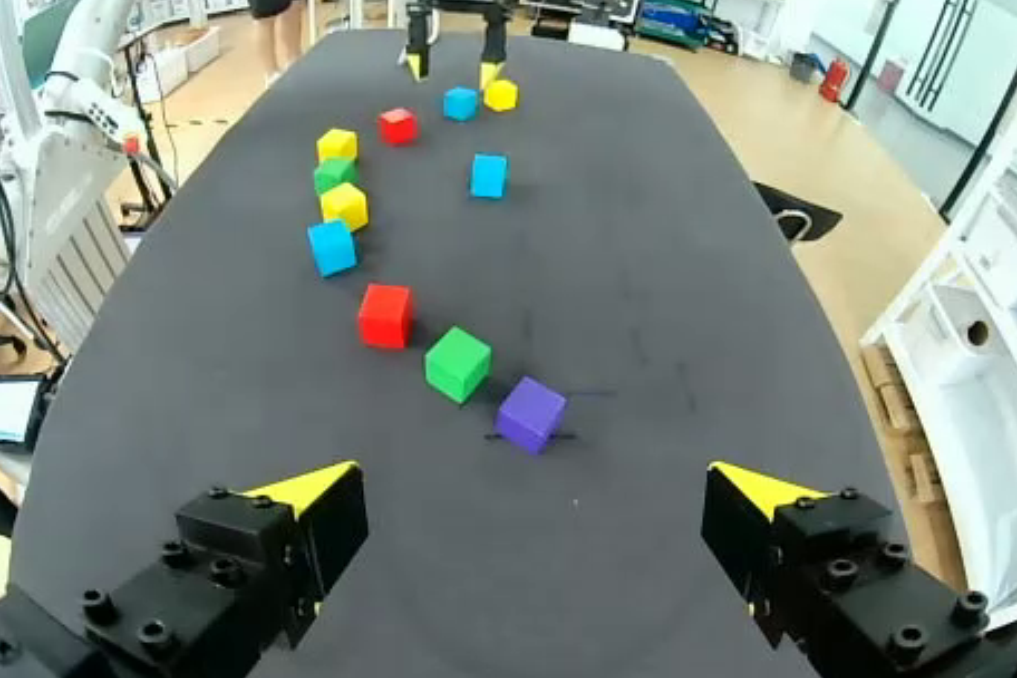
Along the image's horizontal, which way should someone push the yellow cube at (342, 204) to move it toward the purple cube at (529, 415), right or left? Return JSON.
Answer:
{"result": "right"}
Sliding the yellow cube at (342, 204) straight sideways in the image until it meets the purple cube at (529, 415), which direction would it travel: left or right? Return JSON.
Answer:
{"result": "right"}
